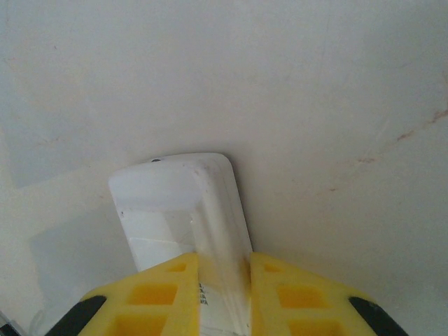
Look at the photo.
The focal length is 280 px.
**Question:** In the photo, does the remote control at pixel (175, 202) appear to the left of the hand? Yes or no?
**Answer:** yes

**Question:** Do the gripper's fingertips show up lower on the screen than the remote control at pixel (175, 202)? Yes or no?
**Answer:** yes

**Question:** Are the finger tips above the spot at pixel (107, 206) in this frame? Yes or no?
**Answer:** no

